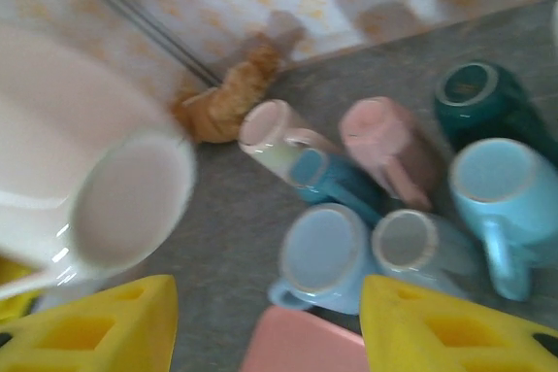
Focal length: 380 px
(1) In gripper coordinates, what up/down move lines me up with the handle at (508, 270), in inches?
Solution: down 5.3 in
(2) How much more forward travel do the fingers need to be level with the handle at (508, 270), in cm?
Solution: roughly 14.9 cm
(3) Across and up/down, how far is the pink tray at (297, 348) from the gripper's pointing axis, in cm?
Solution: right 3.3 cm, down 31.8 cm
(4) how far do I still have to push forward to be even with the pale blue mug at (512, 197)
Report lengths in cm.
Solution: roughly 15.8 cm
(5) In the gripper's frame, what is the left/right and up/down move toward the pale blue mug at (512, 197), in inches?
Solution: right 6.9 in, down 3.0 in
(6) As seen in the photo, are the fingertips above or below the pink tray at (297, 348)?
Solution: above
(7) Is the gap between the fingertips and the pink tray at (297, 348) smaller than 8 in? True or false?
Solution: false
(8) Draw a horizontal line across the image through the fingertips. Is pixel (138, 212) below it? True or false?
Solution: false
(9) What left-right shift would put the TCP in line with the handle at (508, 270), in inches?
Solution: right 7.2 in
